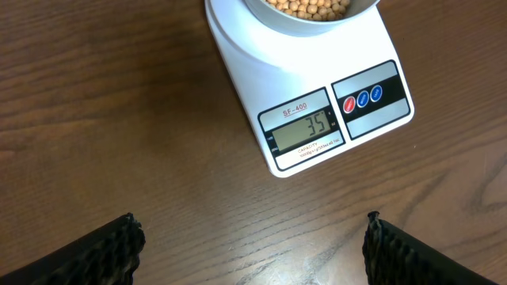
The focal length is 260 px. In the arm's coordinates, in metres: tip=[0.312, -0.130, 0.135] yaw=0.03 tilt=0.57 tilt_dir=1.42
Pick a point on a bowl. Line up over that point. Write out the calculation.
Bowl: pixel (296, 27)
Going straight down, the gripper lands at: (235, 195)
Offset right in the image ≈ 0.036 m
Offset up in the image ≈ 0.120 m
Image right, in the arm's axes = (cos(yaw), sin(yaw)) = (cos(0.03), sin(0.03)) = (1.000, 0.030)
Image up, in the arm's axes = (-sin(yaw), cos(yaw)) = (-0.030, 1.000)
Move = offset right × image right + offset up × image up = 0.036 × (1.000, 0.030) + 0.120 × (-0.030, 1.000) = (0.032, 0.121) m
Goal = tip + move = (0.312, -0.130) + (0.032, 0.121) = (0.344, -0.009) m
Length of the move = √(0.032² + 0.121²) = 0.125 m
Lined up to begin with (within 0.02 m)? 0.125 ≥ 0.02, so no
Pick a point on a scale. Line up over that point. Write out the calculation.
Scale: pixel (321, 83)
Going straight down, the gripper lands at: (235, 195)
Offset right in the image ≈ 0.073 m
Offset up in the image ≈ 0.101 m
Image right, in the arm's axes = (cos(yaw), sin(yaw)) = (cos(0.03), sin(0.03)) = (1.000, 0.030)
Image up, in the arm's axes = (-sin(yaw), cos(yaw)) = (-0.030, 1.000)
Move = offset right × image right + offset up × image up = 0.073 × (1.000, 0.030) + 0.101 × (-0.030, 1.000) = (0.070, 0.103) m
Goal = tip + move = (0.312, -0.130) + (0.070, 0.103) = (0.382, -0.027) m
Length of the move = √(0.070² + 0.103²) = 0.125 m
Lined up to begin with (within 0.02 m)? 0.125 ≥ 0.02, so no
